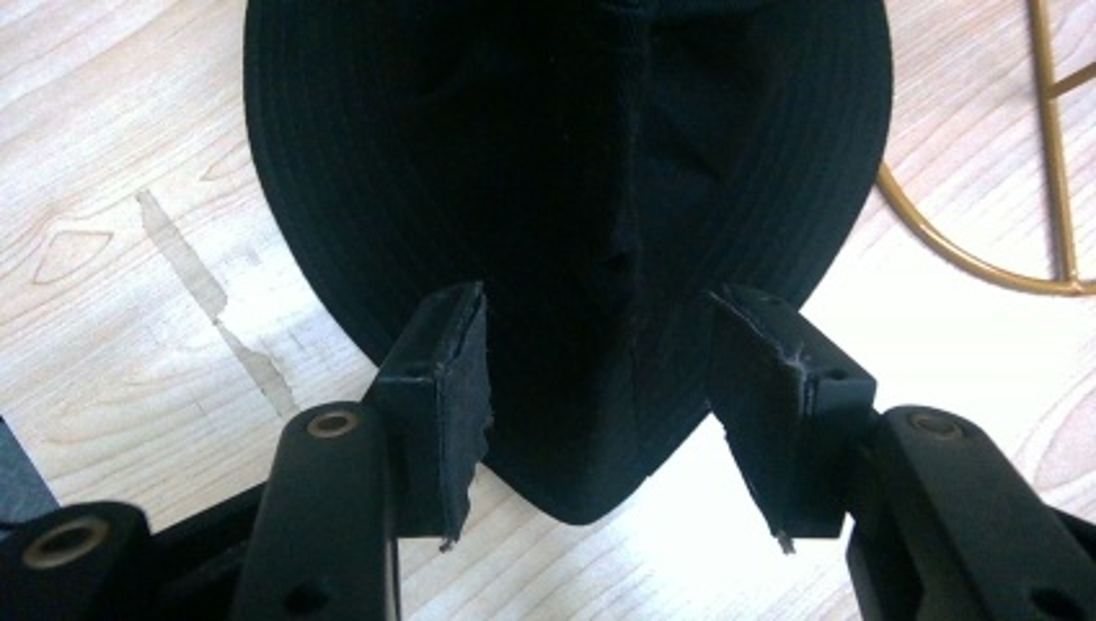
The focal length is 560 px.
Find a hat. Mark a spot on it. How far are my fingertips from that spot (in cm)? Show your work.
Where the fingertips would meet: at (598, 320), depth ≈ 11.2 cm
Hat: at (691, 182), depth ≈ 16.9 cm
Forward = object depth - fingertip depth = 16.9 - 11.2 = 5.7 cm
Right of the fingertips ≈ 3.3 cm
Down from the fingertips ≈ -4.1 cm
Straight-line distance = √(forward² + right² + down²) = √(5.7² + 3.3² + (-4.1)²) = 7.8 cm
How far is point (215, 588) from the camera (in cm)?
6.3
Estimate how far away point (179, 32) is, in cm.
22.0
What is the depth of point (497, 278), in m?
0.186
